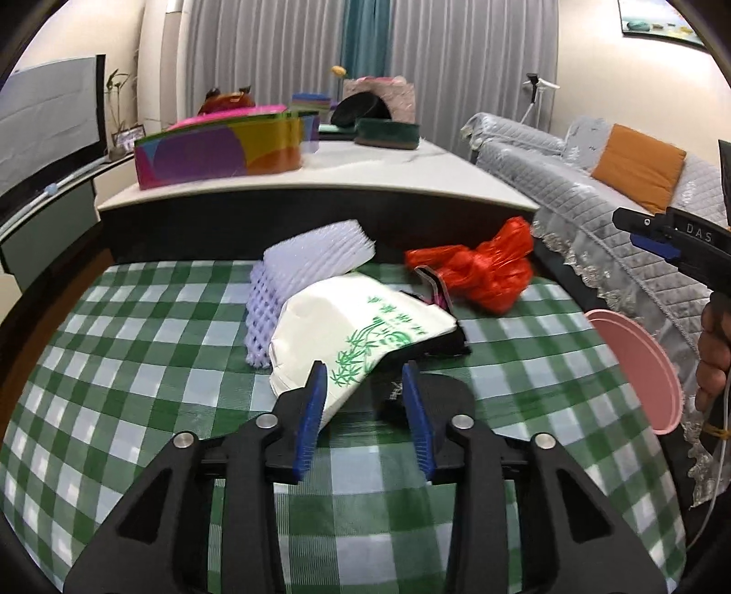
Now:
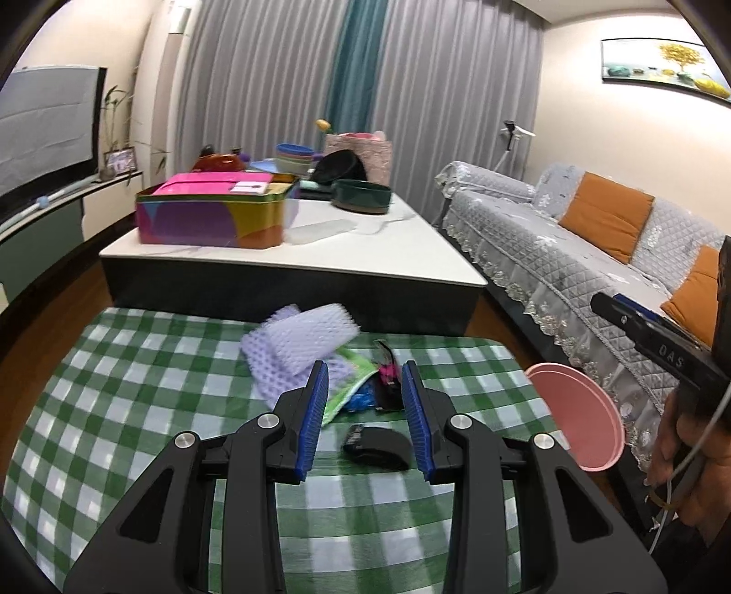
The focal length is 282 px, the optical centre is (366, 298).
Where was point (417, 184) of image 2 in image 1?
[442, 140]
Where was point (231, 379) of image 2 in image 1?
[238, 326]
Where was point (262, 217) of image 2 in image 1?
[274, 137]
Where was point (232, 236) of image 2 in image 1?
[241, 164]
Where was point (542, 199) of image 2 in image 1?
[571, 152]
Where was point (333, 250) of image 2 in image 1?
[360, 172]
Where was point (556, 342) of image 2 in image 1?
[599, 294]
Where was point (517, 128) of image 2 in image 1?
[541, 81]
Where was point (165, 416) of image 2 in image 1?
[157, 375]
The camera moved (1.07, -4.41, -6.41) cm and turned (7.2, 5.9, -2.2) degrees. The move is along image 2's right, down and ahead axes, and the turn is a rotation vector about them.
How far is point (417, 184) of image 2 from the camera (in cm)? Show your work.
Match in image 1: (442, 140)
Lens distortion: too large to triangulate
Depth ≈ 212.2 cm
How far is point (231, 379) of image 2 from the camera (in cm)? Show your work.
Match in image 1: (238, 326)
Lens distortion: too large to triangulate
Depth ≈ 28.9 cm
